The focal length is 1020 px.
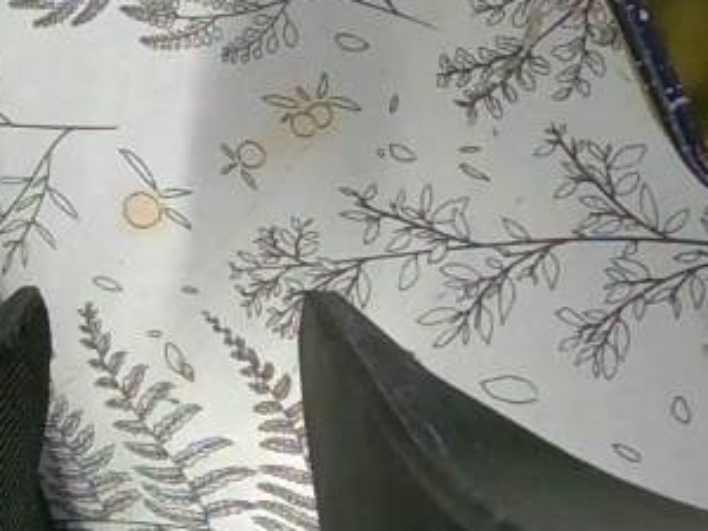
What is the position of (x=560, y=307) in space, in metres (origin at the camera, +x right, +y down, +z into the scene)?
(0.038, 0.008, 0.203)

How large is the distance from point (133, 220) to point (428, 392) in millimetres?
127

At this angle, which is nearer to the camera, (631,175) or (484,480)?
(484,480)

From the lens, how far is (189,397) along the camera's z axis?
22.3 cm

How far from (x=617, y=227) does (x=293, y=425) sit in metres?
0.076

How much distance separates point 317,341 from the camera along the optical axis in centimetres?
12.8

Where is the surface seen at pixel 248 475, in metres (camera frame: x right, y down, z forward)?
(-0.024, 0.045, 0.224)

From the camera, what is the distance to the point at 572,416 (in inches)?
8.16

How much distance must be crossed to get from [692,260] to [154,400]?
0.113m

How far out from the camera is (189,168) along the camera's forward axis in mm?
212

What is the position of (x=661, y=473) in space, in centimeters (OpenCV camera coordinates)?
(5.6, 3.8, 20.6)

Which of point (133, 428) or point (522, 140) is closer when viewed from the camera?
point (522, 140)

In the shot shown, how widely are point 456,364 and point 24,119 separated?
106 millimetres

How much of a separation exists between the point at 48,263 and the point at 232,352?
47 millimetres

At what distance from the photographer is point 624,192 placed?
0.196 m

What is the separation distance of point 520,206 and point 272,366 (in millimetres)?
61

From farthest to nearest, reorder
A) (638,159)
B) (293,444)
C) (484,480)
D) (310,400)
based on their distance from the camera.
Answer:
(293,444), (638,159), (310,400), (484,480)

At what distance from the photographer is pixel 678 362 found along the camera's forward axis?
20.1 cm

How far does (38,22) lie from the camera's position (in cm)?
21.2

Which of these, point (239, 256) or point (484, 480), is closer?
point (484, 480)

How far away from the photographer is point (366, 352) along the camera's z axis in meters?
0.115

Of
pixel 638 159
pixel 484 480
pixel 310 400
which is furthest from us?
pixel 638 159

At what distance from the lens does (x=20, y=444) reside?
11.4 cm
